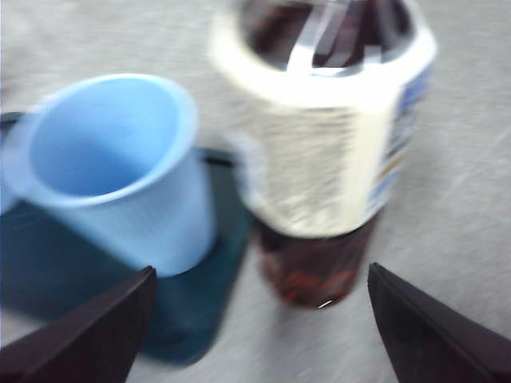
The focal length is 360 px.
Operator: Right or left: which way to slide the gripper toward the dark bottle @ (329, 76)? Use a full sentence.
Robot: The side of the gripper that the dark bottle @ (329, 76) is on is the right.
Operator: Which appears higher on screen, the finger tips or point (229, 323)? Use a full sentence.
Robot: In the 2D image, the finger tips appear higher than point (229, 323).
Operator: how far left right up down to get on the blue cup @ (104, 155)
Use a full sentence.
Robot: Lining the jaws up with the blue cup @ (104, 155) requires a translation of 4 in left and 1 in up.
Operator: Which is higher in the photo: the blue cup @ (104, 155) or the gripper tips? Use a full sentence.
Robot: In the photo, the blue cup @ (104, 155) appears higher than the gripper tips.
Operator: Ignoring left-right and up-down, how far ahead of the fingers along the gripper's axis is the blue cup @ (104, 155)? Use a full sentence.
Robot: The fingertips would draw level with the blue cup @ (104, 155) after a forward move of 4 in.
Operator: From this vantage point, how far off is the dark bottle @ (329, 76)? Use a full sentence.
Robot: By my estimate, the dark bottle @ (329, 76) is 3 in from the camera.
